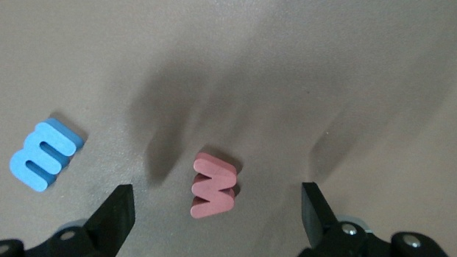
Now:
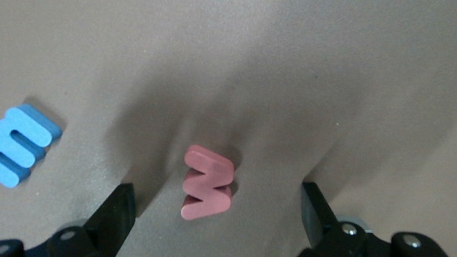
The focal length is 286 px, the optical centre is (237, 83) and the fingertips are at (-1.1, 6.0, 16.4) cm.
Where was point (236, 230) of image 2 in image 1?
[239, 226]
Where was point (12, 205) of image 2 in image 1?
[40, 207]
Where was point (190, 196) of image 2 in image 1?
[198, 197]
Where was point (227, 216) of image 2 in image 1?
[231, 215]
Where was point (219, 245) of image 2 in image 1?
[224, 240]
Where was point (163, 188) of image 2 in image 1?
[173, 191]
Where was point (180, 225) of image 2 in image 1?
[189, 223]
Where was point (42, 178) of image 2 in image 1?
[66, 183]
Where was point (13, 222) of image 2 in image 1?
[41, 222]
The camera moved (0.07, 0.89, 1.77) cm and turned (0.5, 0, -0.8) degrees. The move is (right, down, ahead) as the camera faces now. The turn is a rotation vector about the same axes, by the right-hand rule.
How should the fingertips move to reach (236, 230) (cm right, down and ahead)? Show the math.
Same point in image 1: (239, 226)
Lens distortion: small
With the camera's turn undone = (239, 226) rotated by (-0.5, 0, 0.8) degrees = (237, 229)
Shift in x = 237 − 236 = 1 px, too small to triangulate
Depth ≈ 14.8 cm
Right of the camera = (x − centre x) × depth / focal length = (236 − 237) × 14.8 / 286 = -0.1 cm
Down from the camera = (y − centre y) × depth / focal length = (230 − 83) × 14.8 / 286 = 7.6 cm
Offset = (right, down, depth) − fingertips = (-0.1, 7.6, 14.8) − (-1.1, 6.0, 16.4) = (1.0, 1.6, -1.6) cm
Between the fingers? maybe
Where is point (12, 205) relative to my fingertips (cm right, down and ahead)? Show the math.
Same point in image 1: (40, 207)
Lens distortion: small
With the camera's turn undone = (40, 207) rotated by (-0.5, 0, 0.8) degrees = (38, 207)
Shift in x = 38 − 12 = 26 px
Pixels from centre = 38 − 237 = -199 px
Depth = (focal length × move right − pixels from centre × move ahead) / shift = (286 × 0.07 − (-199) × 1.77) / 26 = (20.02 − (-352.23)) / 26 = 372.25 / 26 = 14.3 cm
Right of the camera = (x − centre x) × depth / focal length = (12 − 237) × 14.3 / 286 = -11.2 cm
Down from the camera = (y − centre y) × depth / focal length = (205 − 83) × 14.3 / 286 = 6.1 cm
Offset = (right, down, depth) − fingertips = (-11.2, 6.1, 14.3) − (-1.1, 6.0, 16.4) = (-10.1, 0.1, -2.1) cm
Between the fingers? no
